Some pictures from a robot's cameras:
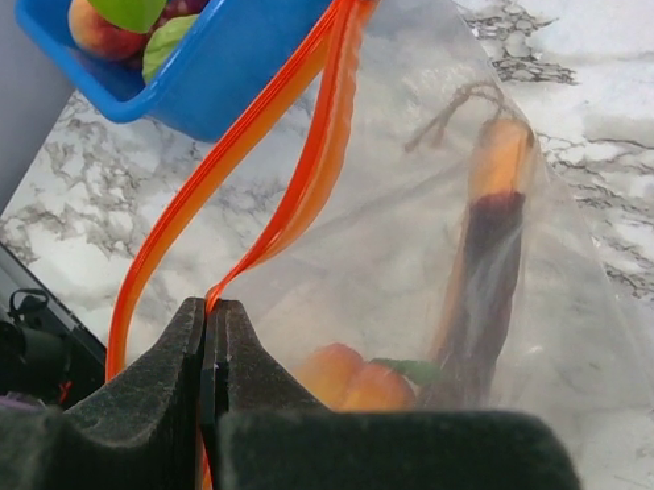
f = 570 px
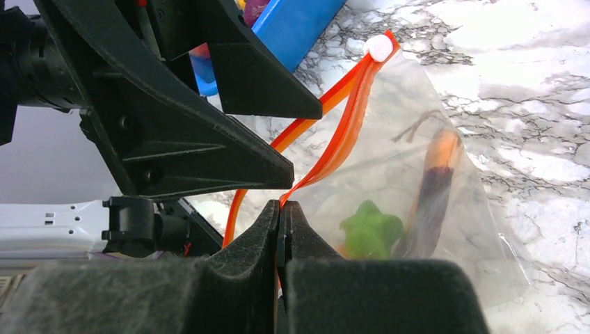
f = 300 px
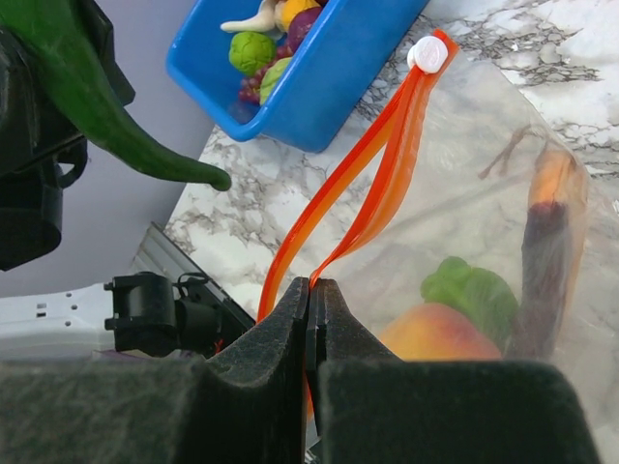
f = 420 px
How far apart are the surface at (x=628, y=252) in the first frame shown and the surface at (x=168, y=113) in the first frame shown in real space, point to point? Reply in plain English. 14.0 inches
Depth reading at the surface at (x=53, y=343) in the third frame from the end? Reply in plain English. Maybe 20.7 inches.
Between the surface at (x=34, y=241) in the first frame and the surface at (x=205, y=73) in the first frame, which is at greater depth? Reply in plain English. The surface at (x=34, y=241) in the first frame is further away.
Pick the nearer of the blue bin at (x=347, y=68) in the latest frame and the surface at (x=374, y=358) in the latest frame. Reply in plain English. The surface at (x=374, y=358) in the latest frame is closest.
